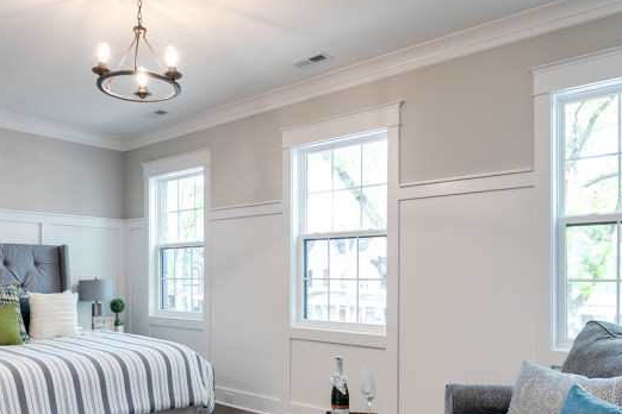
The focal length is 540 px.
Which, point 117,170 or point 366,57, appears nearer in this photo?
point 366,57

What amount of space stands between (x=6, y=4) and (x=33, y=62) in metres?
0.83

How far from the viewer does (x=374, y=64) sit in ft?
13.3

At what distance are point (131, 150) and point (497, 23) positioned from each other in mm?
3853

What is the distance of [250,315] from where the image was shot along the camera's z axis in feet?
15.0

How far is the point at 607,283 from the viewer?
3.15 meters

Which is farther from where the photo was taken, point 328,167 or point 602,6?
point 328,167

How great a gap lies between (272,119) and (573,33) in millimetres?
2230

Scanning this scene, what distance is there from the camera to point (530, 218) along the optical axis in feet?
11.0

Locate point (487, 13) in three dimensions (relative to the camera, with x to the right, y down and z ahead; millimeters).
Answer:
(1009, -1108, 3436)

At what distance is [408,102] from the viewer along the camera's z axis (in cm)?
393

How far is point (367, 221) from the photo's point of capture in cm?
413

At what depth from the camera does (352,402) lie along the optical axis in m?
3.79

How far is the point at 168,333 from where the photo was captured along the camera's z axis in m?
5.25

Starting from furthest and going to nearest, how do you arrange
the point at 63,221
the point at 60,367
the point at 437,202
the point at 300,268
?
the point at 63,221
the point at 300,268
the point at 437,202
the point at 60,367

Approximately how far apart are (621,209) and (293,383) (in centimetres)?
254

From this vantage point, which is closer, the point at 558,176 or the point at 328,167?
the point at 558,176

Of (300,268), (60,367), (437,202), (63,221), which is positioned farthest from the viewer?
(63,221)

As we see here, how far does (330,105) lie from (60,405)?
2868 mm

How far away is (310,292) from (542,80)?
2.17m

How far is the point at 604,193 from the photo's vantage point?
323 cm

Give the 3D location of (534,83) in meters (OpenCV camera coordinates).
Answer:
(1.28, -0.70, 3.42)

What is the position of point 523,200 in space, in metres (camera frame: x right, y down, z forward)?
(1.24, -0.02, 3.38)
